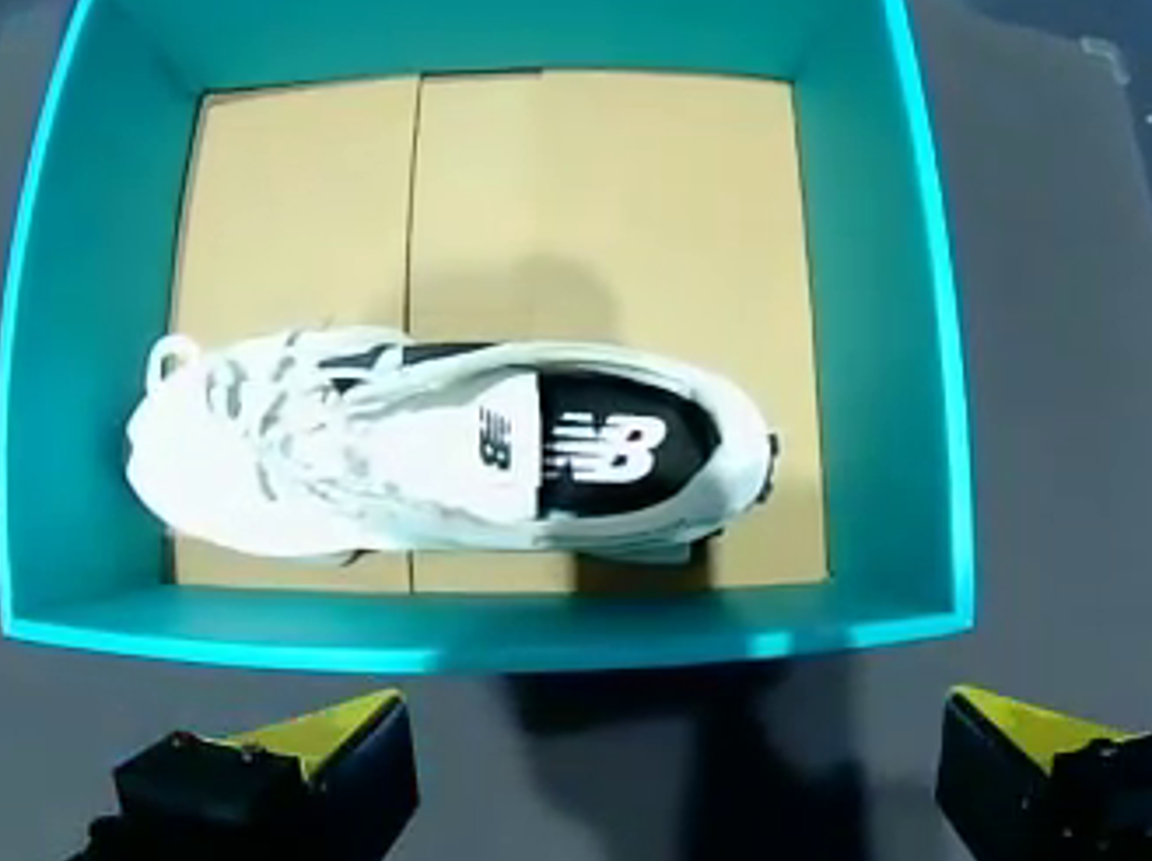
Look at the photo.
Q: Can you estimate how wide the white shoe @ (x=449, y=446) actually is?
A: 76 mm
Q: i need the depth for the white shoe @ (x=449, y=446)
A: 267 mm
